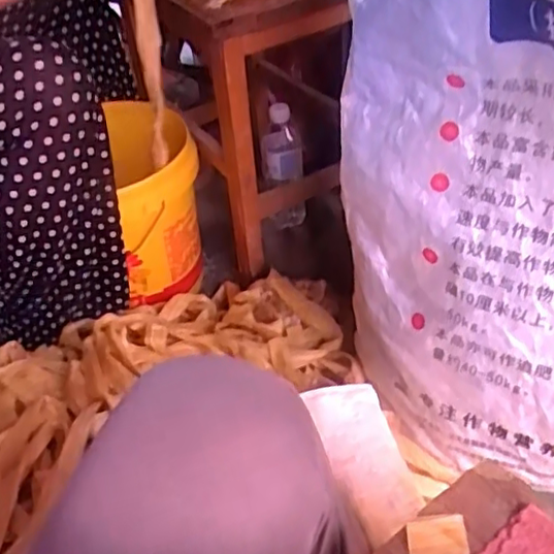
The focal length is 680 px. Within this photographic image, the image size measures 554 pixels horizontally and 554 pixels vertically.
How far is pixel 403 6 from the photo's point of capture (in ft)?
1.619

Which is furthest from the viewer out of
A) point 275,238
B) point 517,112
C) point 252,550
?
point 275,238

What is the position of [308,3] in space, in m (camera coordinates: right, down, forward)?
(0.036, -0.308, 0.757)

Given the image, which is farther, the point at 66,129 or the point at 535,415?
the point at 66,129

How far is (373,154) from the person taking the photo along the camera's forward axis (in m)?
0.615

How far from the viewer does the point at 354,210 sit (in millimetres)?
676

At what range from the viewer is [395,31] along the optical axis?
517 mm

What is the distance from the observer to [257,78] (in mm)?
1104

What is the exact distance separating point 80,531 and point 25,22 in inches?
31.36

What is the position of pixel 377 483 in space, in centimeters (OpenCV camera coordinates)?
(8.2, 16.8, 55.6)

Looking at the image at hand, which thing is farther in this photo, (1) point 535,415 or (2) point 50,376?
(2) point 50,376

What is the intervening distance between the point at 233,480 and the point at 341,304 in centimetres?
61.2

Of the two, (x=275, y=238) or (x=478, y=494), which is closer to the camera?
(x=478, y=494)

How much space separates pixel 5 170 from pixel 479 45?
44.9cm

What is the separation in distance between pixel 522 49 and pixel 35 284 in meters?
0.557

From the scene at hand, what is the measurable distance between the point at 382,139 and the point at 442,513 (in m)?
0.334

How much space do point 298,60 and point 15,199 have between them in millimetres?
573

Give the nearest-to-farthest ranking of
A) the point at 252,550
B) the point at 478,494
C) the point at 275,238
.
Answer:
the point at 252,550 → the point at 478,494 → the point at 275,238

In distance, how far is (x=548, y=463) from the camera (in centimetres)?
62.7

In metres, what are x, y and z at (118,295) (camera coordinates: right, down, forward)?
(-0.201, 0.023, 0.852)

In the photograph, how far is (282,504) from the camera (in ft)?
1.025

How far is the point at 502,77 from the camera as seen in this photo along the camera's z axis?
51.8cm

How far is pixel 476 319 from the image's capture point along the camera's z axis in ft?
1.941
